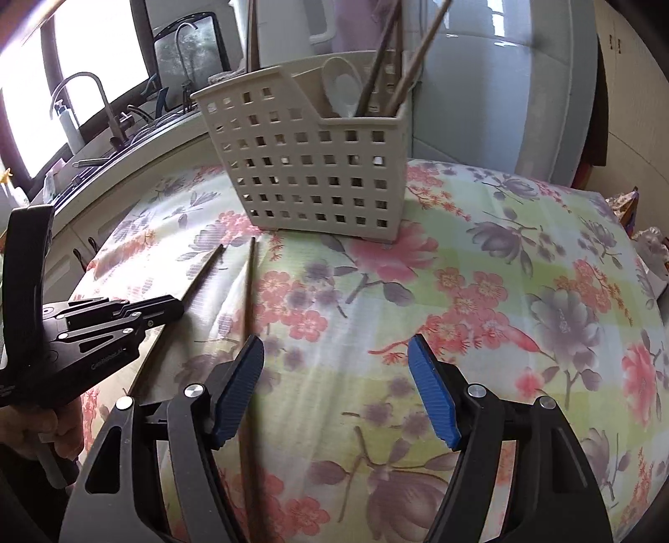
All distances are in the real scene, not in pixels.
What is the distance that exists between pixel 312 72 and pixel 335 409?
0.233m

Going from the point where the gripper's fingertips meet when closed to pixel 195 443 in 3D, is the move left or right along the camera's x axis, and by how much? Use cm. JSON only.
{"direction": "left", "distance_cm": 3.8}

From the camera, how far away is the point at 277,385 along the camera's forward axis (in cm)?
15.0

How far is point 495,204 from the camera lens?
228mm

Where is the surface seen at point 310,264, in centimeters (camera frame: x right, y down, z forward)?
(-2.1, -0.9, 20.9)

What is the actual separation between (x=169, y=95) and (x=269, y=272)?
918mm

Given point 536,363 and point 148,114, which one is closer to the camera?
point 536,363

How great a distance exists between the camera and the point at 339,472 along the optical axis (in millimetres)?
112

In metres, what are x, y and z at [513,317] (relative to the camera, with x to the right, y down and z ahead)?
(0.127, 0.030, 0.152)

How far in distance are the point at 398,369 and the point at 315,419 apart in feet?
0.190

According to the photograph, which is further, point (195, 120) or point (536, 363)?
point (195, 120)

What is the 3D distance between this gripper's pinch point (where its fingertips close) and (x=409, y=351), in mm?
37

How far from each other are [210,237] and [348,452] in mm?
242

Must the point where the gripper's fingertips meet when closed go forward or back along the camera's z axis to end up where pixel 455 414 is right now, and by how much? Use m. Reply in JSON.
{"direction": "back", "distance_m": 0.064}

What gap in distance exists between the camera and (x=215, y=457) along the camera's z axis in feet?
0.395

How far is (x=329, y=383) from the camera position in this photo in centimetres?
14.7

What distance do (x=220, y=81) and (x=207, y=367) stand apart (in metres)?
0.634

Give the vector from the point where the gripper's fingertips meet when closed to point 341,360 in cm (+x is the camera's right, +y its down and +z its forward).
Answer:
(0.2, 1.6, 2.7)

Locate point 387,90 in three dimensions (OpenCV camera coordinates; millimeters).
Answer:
(42, -151, 168)

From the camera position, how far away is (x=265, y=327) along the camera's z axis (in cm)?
17.8

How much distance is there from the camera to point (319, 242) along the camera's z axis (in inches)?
8.81

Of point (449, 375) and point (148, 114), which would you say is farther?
point (148, 114)

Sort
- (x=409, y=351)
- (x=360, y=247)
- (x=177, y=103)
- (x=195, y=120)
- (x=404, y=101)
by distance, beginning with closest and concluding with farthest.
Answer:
(x=409, y=351), (x=404, y=101), (x=360, y=247), (x=195, y=120), (x=177, y=103)

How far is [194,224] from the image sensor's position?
0.278 meters

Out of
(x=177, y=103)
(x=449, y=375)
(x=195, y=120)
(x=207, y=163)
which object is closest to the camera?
(x=449, y=375)

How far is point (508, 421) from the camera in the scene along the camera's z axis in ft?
0.197

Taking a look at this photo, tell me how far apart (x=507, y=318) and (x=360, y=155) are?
0.151 metres
